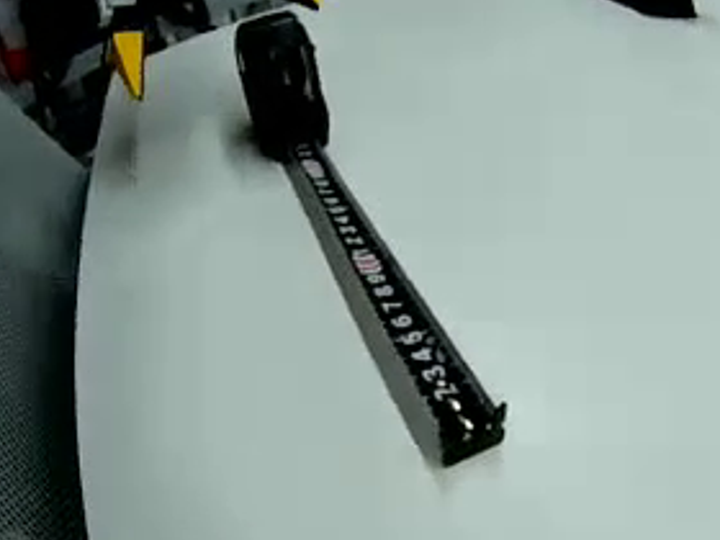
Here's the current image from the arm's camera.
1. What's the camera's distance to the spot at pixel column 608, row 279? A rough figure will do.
22 cm
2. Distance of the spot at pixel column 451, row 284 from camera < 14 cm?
nope
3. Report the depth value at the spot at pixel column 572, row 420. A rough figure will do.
17 cm
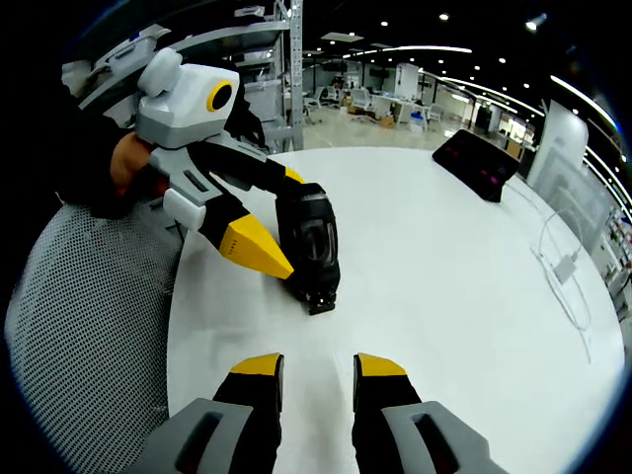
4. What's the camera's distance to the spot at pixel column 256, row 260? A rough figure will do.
12 cm
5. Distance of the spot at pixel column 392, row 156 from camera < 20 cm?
nope
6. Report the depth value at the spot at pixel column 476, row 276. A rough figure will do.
20 cm
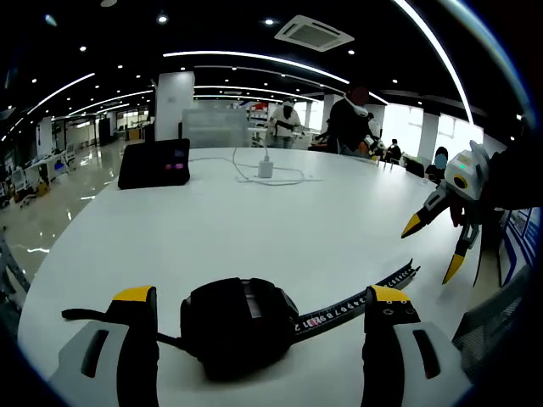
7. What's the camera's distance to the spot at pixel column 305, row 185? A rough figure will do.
54 cm
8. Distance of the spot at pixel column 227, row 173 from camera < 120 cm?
yep
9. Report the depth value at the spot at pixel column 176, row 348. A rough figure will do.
11 cm
